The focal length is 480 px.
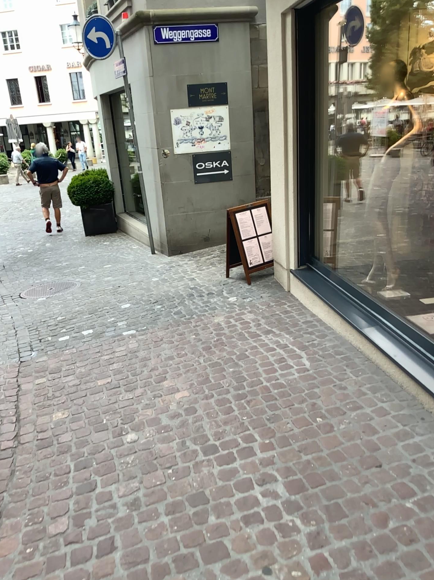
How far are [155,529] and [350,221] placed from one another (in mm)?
3348

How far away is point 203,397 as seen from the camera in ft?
10.1

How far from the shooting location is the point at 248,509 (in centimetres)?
210

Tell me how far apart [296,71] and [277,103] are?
0.31 metres

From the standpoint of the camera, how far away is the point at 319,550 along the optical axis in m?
1.86

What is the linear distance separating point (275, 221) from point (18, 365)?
8.78 feet

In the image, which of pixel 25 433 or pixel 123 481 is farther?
pixel 25 433

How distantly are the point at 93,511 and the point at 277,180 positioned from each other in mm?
3325

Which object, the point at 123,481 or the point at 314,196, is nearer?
the point at 123,481

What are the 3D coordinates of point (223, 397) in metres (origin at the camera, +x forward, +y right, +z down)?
(3.06, 0.04, 0.68)

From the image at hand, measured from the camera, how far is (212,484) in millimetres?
2282

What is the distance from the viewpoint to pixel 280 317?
430 centimetres

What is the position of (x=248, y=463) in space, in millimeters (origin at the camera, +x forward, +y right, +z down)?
(2398, 156, 856)

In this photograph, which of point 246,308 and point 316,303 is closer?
point 316,303

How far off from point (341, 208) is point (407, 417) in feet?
7.81

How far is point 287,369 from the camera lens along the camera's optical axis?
3301 millimetres

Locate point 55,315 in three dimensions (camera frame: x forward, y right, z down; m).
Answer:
(4.98, -1.67, 0.26)

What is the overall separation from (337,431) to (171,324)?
86.5 inches

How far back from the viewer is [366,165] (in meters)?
4.37

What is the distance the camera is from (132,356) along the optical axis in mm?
3859

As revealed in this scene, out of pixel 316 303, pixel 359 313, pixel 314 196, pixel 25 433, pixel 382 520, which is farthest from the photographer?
pixel 314 196

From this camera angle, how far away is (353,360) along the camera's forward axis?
3294 millimetres

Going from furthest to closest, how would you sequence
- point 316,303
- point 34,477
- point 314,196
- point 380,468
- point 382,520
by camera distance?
1. point 314,196
2. point 316,303
3. point 34,477
4. point 380,468
5. point 382,520
